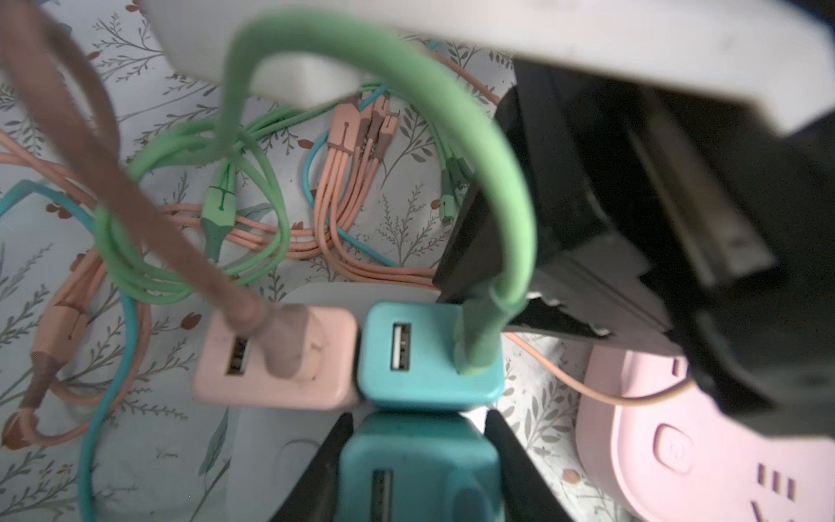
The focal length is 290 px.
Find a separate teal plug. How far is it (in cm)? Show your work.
Pixel: (419, 464)
Endpoints: (339, 467), (500, 467)
Span in pixels = 500 - 339 = 161 px
Actual span ≈ 3.8 cm
Distance from the camera = focal length · actual span / span in pixels = 290 · 3.8 / 161 = 6.8 cm
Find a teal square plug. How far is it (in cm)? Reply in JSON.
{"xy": [407, 376], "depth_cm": 7.7}
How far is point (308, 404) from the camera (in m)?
0.074
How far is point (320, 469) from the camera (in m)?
0.070
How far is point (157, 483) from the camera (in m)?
0.133
